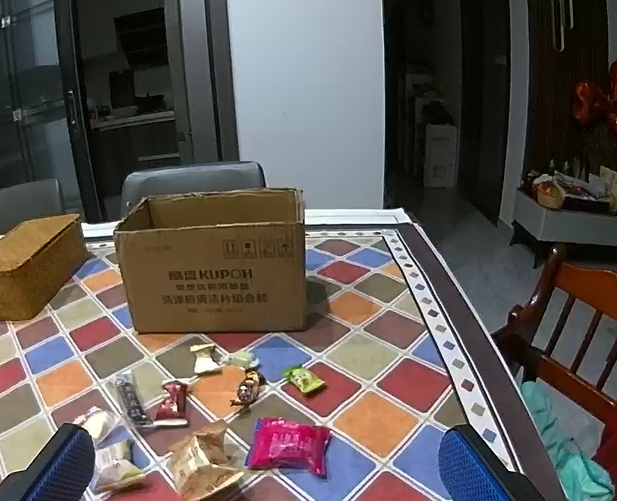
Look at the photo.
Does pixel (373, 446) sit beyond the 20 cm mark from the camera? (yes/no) yes
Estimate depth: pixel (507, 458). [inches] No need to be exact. I'd say 13 in.
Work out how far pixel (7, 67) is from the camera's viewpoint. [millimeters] Around 1523 mm.
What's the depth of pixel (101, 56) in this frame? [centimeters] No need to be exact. Depth: 332 cm.
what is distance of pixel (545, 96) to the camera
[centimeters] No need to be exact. Around 224 cm.
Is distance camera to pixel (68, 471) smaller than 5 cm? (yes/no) no
